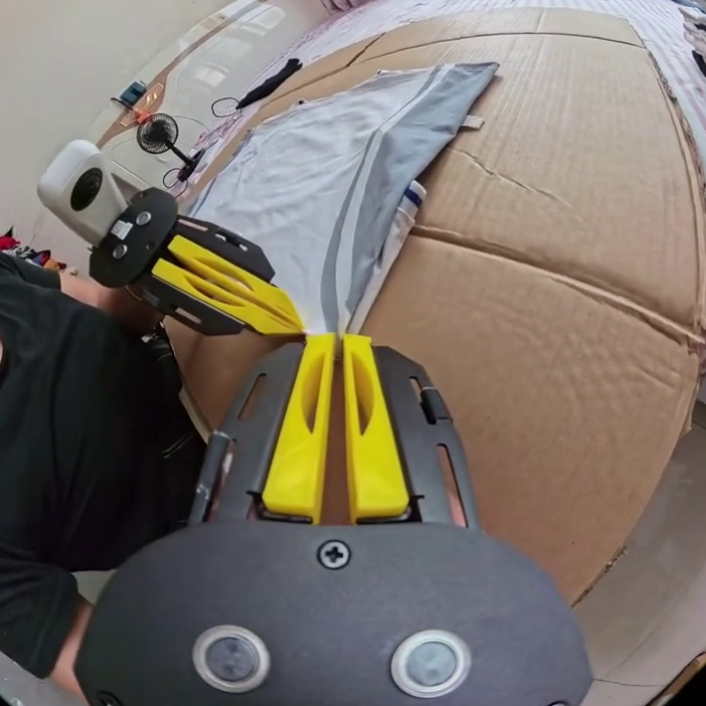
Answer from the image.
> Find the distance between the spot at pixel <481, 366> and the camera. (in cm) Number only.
19.0
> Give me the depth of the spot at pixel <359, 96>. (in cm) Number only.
41.1
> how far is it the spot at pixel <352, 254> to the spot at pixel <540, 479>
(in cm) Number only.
25.2
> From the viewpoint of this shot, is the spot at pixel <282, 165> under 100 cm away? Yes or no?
yes
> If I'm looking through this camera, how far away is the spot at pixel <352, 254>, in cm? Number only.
27.2
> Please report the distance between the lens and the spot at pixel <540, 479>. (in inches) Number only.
5.8
